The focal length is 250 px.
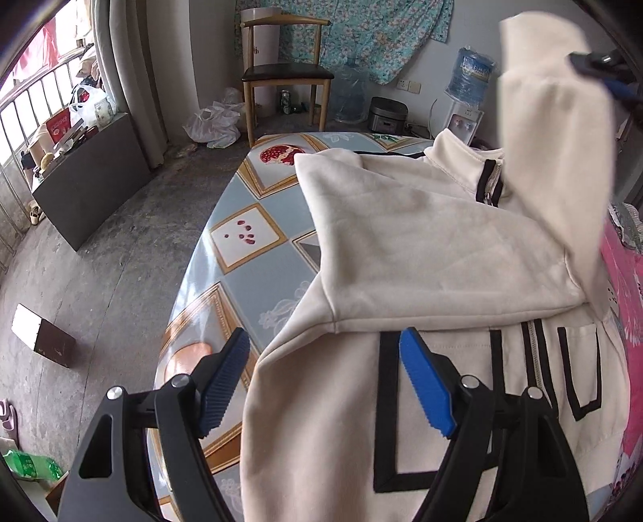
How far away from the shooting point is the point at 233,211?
0.823 feet

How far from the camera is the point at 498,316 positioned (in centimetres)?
17.8

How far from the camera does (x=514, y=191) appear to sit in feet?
0.916

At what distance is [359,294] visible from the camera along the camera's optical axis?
17.5 cm

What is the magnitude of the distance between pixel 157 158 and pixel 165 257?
67.0 cm

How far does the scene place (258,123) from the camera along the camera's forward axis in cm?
130.4

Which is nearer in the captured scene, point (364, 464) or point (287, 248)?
point (364, 464)

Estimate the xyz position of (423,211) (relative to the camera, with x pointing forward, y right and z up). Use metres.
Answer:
(0.253, 0.113, 0.066)

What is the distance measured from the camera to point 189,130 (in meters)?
1.042

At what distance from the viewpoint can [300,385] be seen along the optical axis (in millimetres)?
157

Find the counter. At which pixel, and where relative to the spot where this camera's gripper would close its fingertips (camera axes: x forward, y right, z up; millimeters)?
[241, 265], offset (79, -70, 39)

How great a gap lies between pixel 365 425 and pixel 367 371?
0.129 ft

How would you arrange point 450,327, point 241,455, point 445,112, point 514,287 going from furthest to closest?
point 445,112 > point 514,287 > point 450,327 > point 241,455

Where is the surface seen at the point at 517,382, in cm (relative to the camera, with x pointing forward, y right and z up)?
(14.6, 16.8, -9.6)

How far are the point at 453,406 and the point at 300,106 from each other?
5.859 feet

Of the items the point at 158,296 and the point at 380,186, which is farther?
the point at 158,296

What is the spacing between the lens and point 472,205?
26.4 cm

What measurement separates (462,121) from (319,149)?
1537mm

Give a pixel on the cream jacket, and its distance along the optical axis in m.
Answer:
(402, 249), 0.210 m
